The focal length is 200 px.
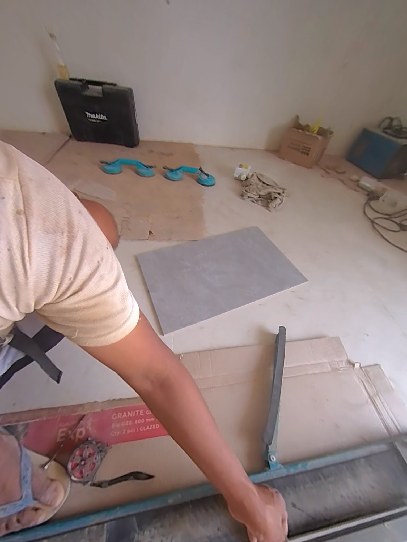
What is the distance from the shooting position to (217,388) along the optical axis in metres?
0.565

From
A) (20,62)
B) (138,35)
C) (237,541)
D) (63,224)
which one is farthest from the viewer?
(20,62)

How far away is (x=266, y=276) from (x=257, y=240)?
0.219 metres

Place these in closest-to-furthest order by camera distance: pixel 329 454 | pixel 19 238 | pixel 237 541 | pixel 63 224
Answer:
pixel 19 238 → pixel 63 224 → pixel 237 541 → pixel 329 454

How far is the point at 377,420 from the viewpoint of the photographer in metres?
0.535

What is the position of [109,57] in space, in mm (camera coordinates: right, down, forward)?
(-529, -1210, 1158)

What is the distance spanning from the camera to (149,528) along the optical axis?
376mm

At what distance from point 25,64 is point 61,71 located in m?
0.317

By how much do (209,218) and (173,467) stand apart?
3.103ft

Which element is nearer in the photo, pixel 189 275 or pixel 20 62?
pixel 189 275

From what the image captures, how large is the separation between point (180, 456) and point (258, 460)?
0.176m

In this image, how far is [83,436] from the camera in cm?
47.2

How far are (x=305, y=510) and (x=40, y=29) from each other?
2.361 metres

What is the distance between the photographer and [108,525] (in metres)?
0.372

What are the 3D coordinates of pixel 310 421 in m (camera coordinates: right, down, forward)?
(0.277, 0.389, 0.529)

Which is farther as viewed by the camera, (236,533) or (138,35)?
(138,35)

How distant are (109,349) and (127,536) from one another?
1.329ft

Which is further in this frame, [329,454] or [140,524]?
[329,454]

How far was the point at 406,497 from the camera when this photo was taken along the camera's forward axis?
426 mm

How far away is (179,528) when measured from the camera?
1.237ft

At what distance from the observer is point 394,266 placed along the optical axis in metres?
0.924

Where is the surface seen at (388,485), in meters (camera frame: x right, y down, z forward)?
(0.395, 0.457, 0.437)

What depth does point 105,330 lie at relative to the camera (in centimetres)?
22.3
